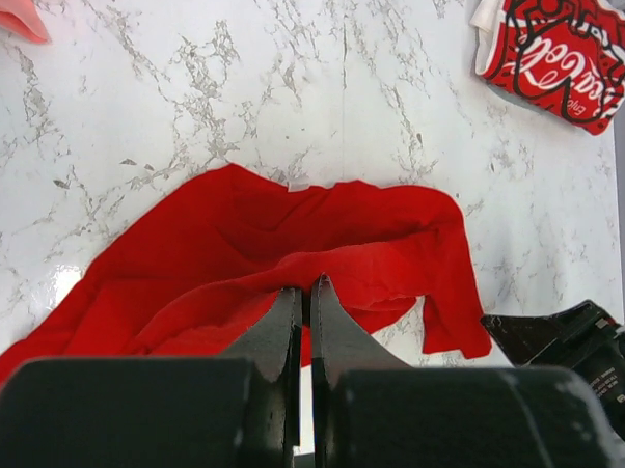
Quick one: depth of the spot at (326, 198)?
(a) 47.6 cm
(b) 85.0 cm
(a)
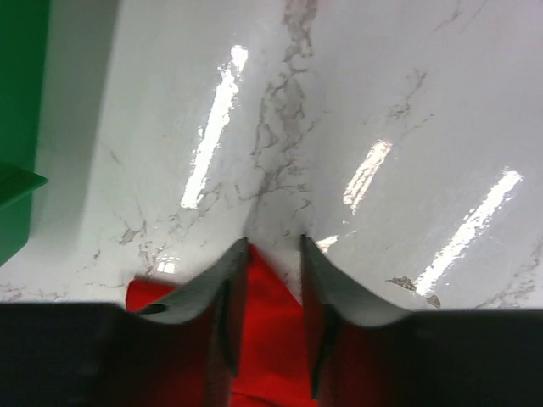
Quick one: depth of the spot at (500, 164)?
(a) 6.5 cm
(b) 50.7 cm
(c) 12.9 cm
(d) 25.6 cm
(c)
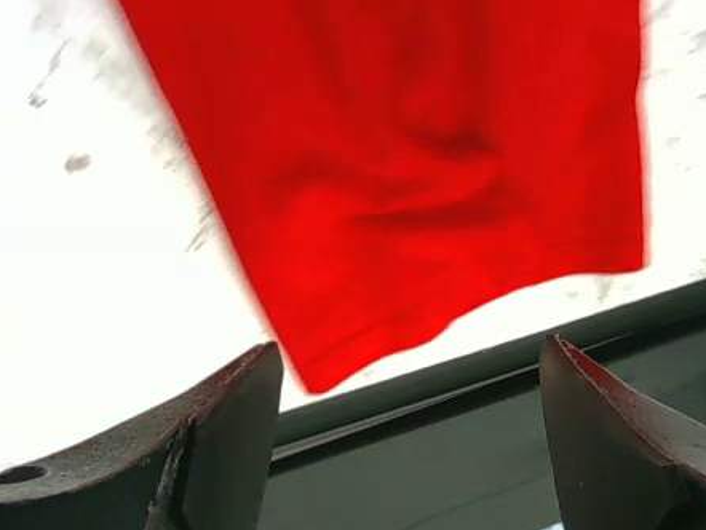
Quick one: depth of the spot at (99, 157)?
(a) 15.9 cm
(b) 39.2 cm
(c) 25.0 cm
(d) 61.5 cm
(c)
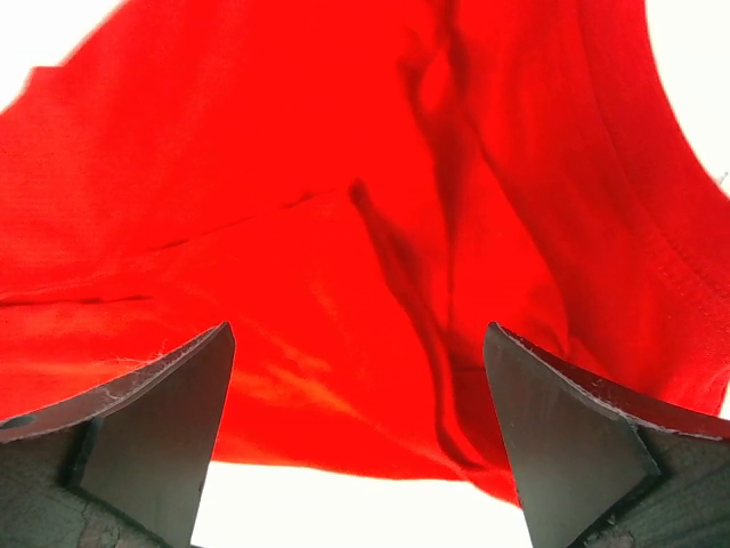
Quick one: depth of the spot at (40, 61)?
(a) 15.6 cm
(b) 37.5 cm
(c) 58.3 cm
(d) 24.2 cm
(d)
